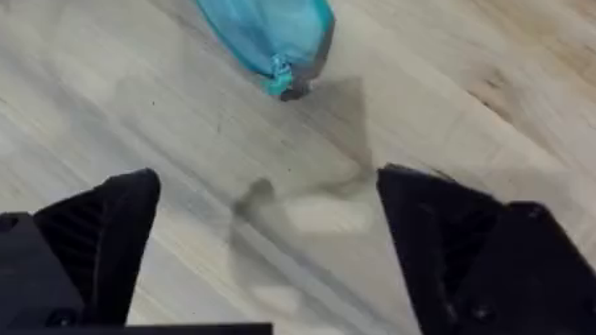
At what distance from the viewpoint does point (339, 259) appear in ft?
1.228

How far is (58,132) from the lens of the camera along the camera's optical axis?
0.379 metres

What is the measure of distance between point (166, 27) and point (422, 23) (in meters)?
0.196

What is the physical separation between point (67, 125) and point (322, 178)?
0.209m

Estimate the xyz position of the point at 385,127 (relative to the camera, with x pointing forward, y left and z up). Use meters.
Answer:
(0.367, -0.065, 0.031)

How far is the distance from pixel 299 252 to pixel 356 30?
0.174 meters

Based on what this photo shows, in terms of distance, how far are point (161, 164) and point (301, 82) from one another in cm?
12.7

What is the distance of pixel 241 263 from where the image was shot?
378mm

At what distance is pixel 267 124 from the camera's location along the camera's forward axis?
37.1 centimetres

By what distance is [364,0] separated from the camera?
363mm

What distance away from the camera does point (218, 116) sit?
1.221 feet

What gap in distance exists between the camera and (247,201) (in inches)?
14.76

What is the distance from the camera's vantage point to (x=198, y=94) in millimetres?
372

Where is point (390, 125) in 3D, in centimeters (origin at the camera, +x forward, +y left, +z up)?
(36.7, -6.9, 3.1)

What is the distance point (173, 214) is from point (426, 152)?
0.658ft

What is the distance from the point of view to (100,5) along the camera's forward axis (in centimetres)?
37.1

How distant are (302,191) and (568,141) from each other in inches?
7.72

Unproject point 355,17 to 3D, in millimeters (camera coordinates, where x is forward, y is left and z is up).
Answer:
(364, -43, 113)
